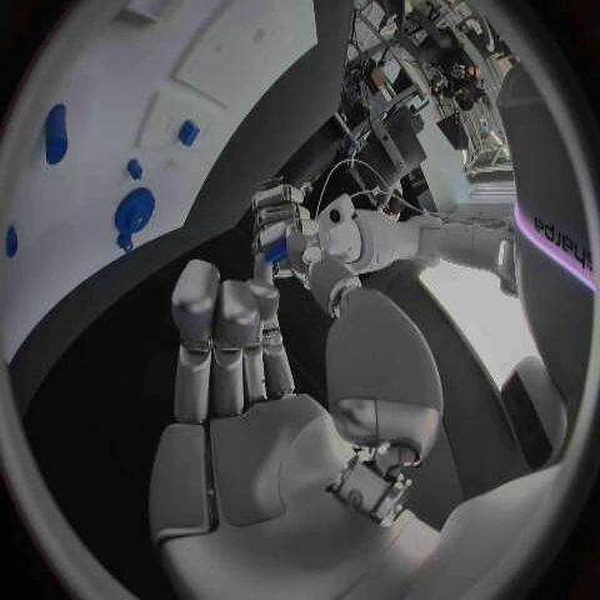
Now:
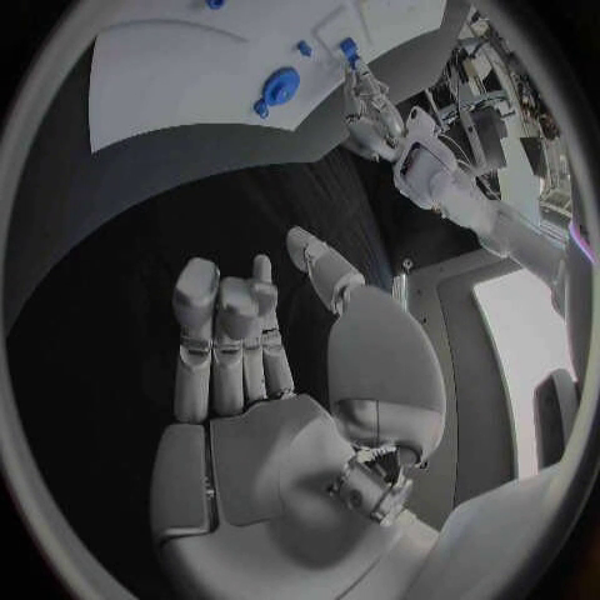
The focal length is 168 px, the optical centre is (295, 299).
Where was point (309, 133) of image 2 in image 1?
[206, 214]
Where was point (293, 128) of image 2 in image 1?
[180, 224]
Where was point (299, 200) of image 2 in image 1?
[229, 264]
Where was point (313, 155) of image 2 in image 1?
[225, 226]
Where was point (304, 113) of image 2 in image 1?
[186, 206]
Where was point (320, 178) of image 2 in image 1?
[250, 231]
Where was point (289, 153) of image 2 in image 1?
[193, 239]
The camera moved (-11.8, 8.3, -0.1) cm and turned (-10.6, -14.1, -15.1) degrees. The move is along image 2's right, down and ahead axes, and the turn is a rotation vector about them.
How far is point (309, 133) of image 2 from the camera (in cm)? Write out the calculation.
In image 1: (206, 214)
Lens distortion: too large to triangulate
Depth by eye ≈ 39.8 cm
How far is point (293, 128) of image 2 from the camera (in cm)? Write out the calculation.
In image 1: (180, 224)
Lens distortion: too large to triangulate
Depth by eye ≈ 32.5 cm
